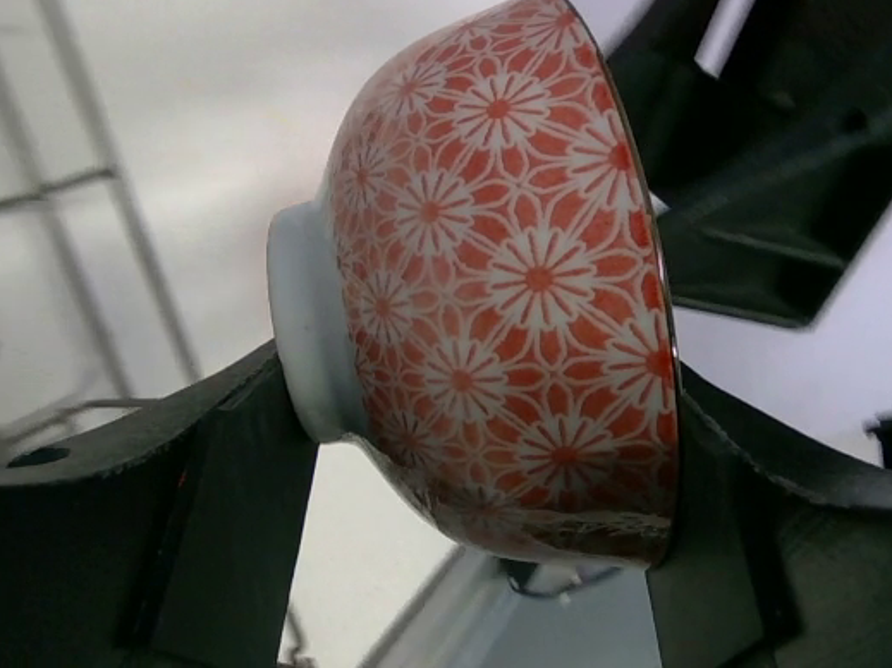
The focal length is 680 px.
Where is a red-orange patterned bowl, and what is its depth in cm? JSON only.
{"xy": [470, 306], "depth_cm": 9.1}
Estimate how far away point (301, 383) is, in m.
0.107
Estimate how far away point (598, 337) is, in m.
0.089
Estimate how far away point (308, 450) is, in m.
0.128
